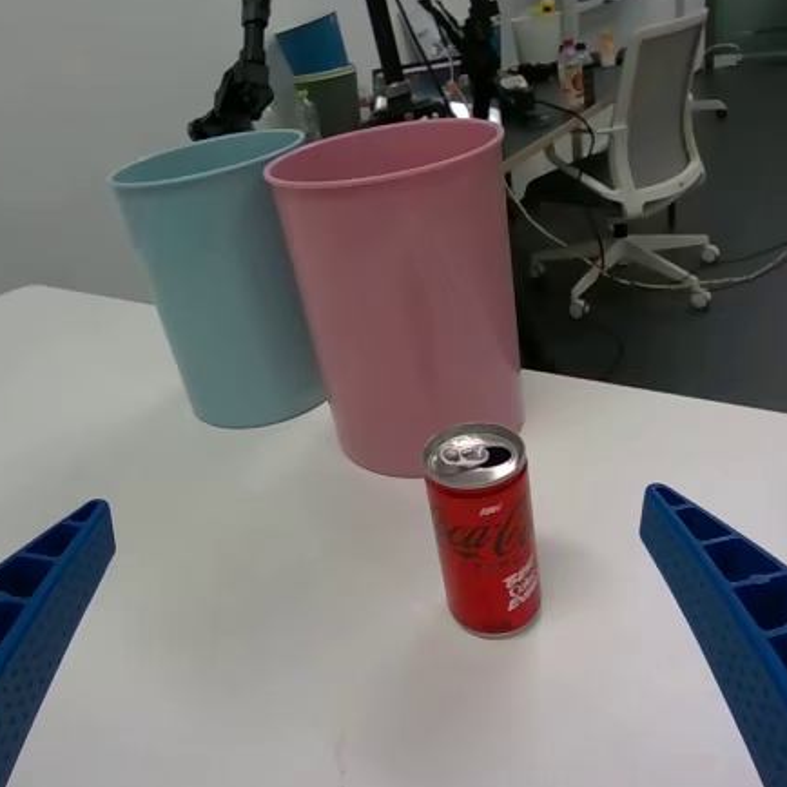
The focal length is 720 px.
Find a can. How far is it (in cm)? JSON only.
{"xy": [483, 534], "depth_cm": 34.4}
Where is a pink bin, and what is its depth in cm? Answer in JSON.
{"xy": [401, 291], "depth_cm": 44.6}
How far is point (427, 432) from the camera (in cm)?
49.2
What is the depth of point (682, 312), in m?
2.421
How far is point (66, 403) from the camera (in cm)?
71.6
